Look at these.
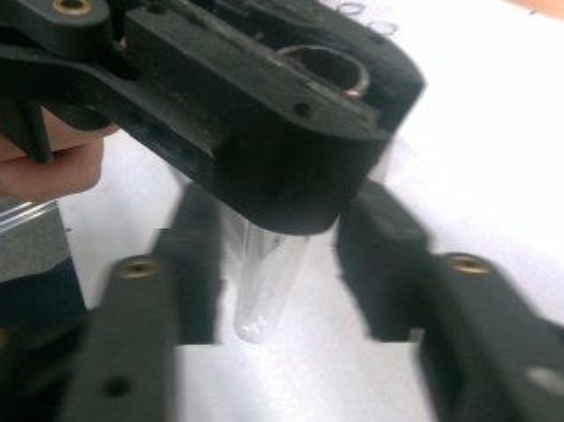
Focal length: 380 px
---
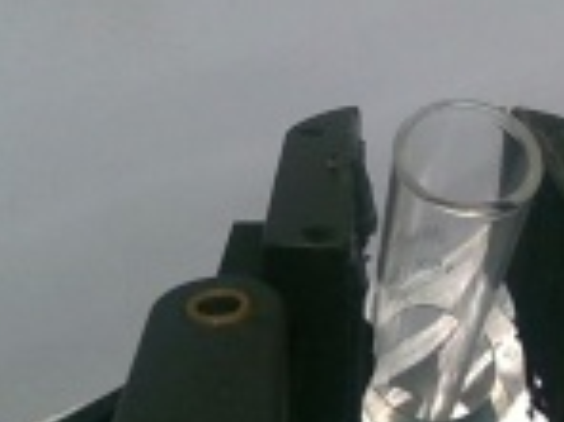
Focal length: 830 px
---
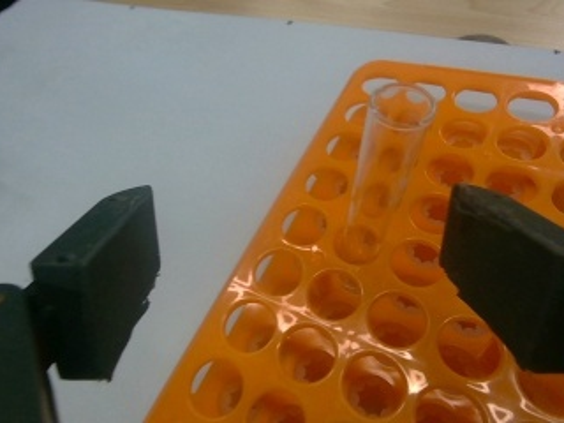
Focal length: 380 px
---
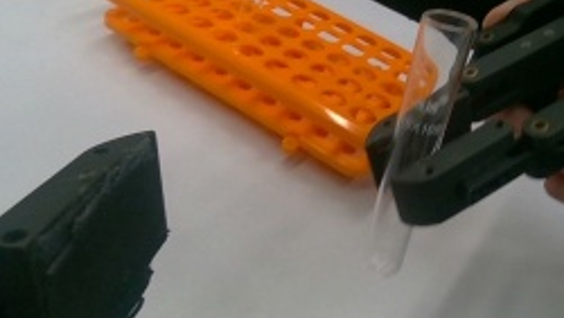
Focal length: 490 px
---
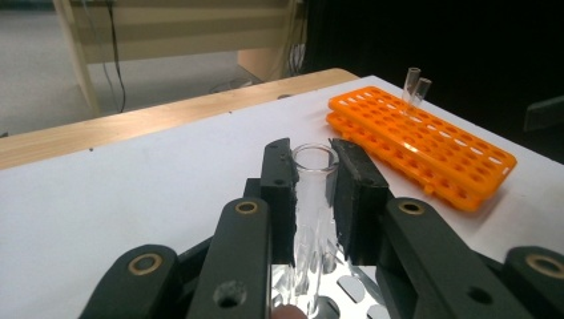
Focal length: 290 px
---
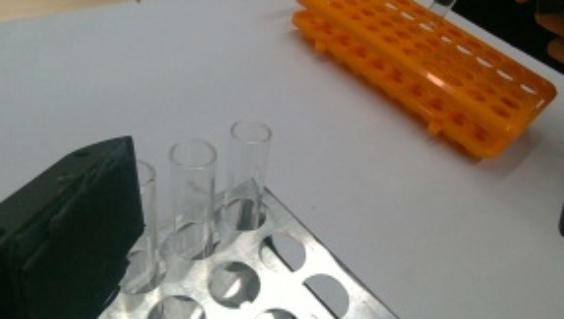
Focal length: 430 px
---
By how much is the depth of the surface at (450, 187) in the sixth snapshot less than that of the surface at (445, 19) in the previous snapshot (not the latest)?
0.743 meters
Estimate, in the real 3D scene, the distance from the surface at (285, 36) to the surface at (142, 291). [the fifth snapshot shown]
~1.966 meters
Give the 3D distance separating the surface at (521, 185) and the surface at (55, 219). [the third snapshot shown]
~0.266 meters
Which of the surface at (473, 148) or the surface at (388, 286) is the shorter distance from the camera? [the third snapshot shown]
the surface at (388, 286)
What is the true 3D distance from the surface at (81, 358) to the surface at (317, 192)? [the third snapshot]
~0.117 meters
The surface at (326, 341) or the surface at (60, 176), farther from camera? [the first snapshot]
the surface at (326, 341)
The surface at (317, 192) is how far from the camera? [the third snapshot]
~0.167 meters
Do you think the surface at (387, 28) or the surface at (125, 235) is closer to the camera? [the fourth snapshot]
the surface at (125, 235)
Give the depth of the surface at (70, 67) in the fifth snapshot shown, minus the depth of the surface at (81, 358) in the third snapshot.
1.936 meters
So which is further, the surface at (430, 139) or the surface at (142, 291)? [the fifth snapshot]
the surface at (430, 139)
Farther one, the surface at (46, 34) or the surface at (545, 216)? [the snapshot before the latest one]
the surface at (46, 34)
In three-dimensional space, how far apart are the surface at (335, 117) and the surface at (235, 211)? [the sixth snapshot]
~0.203 meters
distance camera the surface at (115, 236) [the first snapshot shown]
~0.263 meters
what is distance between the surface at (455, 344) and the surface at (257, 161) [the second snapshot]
~0.137 meters
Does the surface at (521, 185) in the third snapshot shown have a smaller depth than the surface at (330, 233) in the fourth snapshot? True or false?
true
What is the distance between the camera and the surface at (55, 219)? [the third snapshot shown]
~0.252 meters
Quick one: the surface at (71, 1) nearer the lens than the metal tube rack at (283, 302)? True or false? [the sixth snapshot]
false
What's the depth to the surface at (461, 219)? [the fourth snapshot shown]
~0.322 meters
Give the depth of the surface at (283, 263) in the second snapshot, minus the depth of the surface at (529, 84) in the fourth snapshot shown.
-0.087 meters
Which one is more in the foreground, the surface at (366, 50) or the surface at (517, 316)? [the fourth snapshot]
the surface at (517, 316)
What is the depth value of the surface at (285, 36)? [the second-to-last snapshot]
~1.843 meters
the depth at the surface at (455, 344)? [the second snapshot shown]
~0.092 meters
